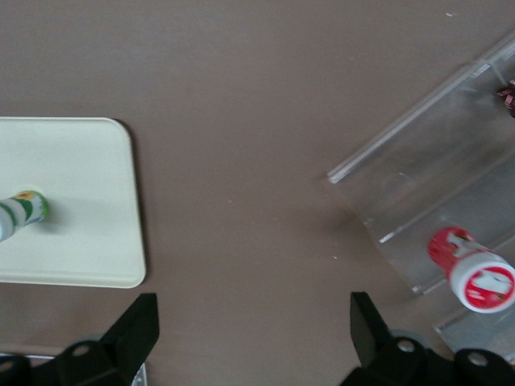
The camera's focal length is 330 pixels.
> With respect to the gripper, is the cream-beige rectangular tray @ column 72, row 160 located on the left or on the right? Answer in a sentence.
With respect to the fingers, the cream-beige rectangular tray @ column 72, row 160 is located on the left.
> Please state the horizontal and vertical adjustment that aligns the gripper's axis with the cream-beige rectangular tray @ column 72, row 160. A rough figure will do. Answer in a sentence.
To center the cream-beige rectangular tray @ column 72, row 160 on the tool axis, the gripper moves 0.29 meters left and 0.04 meters up.
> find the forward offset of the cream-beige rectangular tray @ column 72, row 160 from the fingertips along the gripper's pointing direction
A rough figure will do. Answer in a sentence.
The axial distance from the jaws to the cream-beige rectangular tray @ column 72, row 160 is 0.33 meters.
